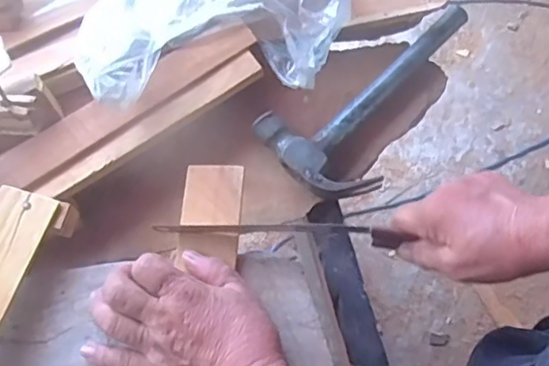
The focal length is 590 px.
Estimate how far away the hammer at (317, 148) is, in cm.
54.2
